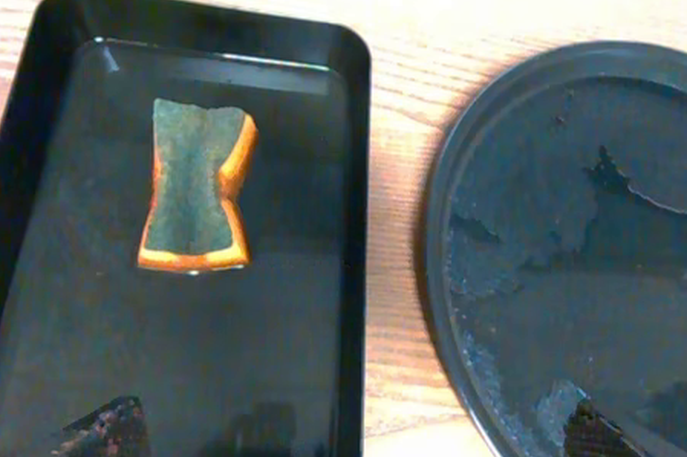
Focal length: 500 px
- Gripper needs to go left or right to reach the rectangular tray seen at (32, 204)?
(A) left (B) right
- A
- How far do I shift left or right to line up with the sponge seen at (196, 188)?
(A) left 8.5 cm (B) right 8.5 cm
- A
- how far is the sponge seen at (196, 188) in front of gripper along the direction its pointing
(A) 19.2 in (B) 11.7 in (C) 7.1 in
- C
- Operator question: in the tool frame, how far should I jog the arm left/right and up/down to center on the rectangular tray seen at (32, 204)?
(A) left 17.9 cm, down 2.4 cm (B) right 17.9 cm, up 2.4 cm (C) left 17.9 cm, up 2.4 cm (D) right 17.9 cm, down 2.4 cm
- A
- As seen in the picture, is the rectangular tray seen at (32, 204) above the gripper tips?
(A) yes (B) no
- A
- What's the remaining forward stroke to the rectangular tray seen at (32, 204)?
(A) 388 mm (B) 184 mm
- B
